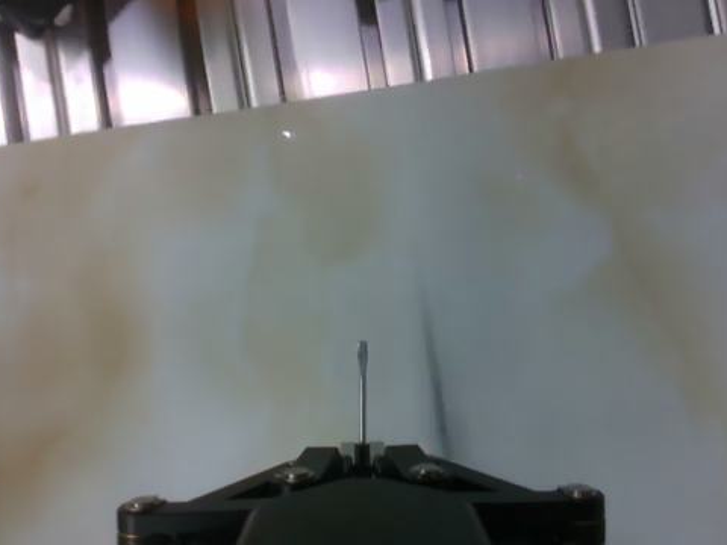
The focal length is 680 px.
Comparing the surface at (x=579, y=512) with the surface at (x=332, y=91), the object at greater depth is the surface at (x=332, y=91).
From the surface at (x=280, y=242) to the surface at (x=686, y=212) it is 0.185 m.
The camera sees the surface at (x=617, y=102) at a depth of 0.313 m.
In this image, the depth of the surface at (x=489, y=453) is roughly 0.305 m.
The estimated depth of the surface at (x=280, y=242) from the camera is 0.304 m.
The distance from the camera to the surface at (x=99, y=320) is 0.300 m.
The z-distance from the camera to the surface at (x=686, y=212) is 0.312 m.
